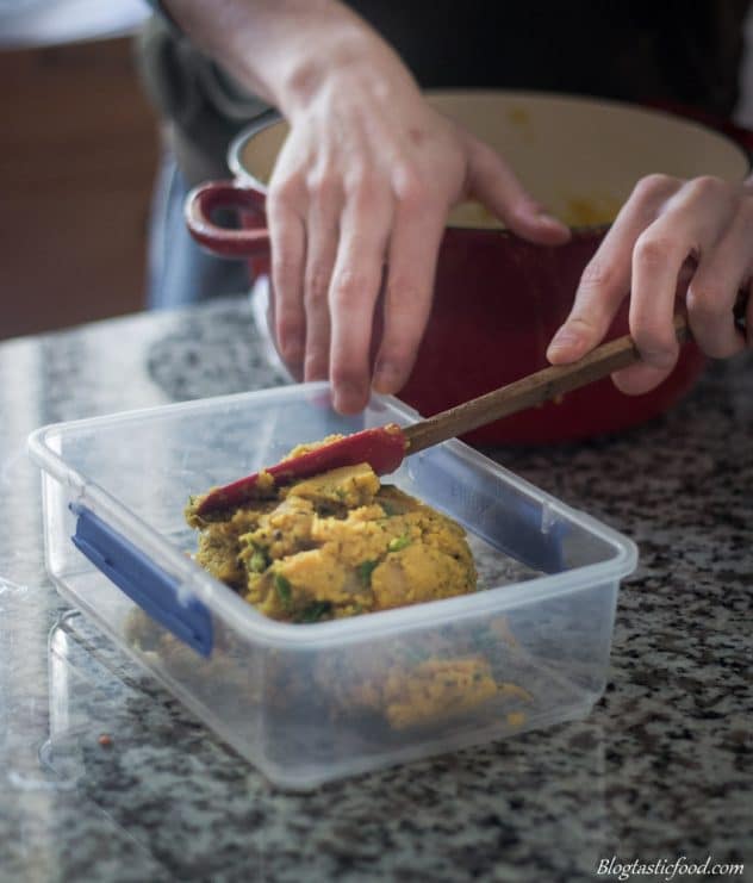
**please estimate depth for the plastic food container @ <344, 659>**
769 mm

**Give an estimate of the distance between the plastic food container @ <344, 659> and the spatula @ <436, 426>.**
142 mm

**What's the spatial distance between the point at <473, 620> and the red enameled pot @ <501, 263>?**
248 mm

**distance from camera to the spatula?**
878 mm

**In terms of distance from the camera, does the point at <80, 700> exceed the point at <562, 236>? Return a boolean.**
false

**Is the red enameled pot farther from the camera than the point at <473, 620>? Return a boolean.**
true

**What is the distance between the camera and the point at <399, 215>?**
975 mm

